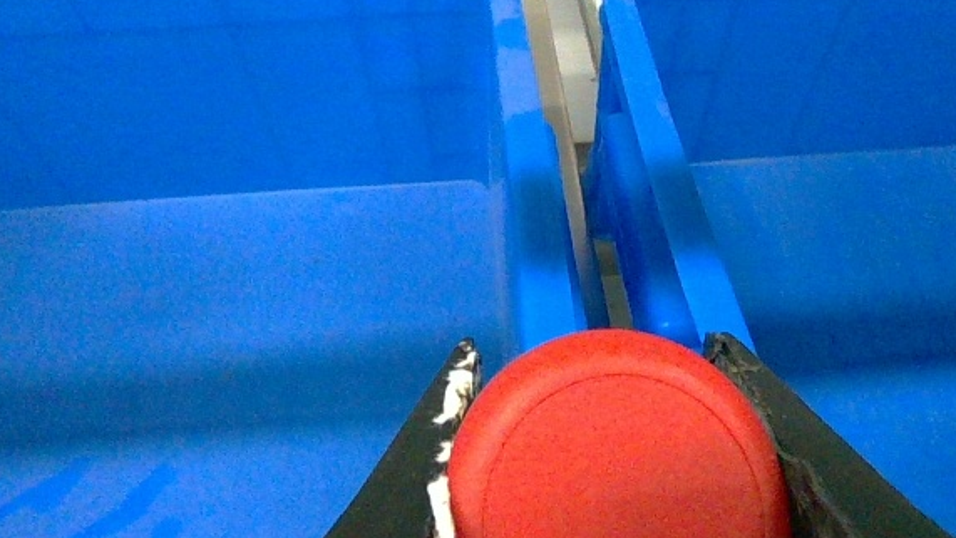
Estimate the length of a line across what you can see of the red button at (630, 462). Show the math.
Real size ≈ 3.3 cm
Endpoints: (452, 462), (777, 462)
Apparent size = 777 − 452 = 325 px
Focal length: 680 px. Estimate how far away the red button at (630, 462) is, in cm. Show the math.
Depth = focal length × real size ÷ apparent size = 680 × 3.3 ÷ 325 = 6.9 cm
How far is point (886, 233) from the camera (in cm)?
42.2
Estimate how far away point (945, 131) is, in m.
0.454
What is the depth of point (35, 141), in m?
0.378
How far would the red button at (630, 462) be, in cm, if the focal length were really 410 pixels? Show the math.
Depth = focal length × real size ÷ apparent size = 410 × 3.3 ÷ 325 = 4.2 cm
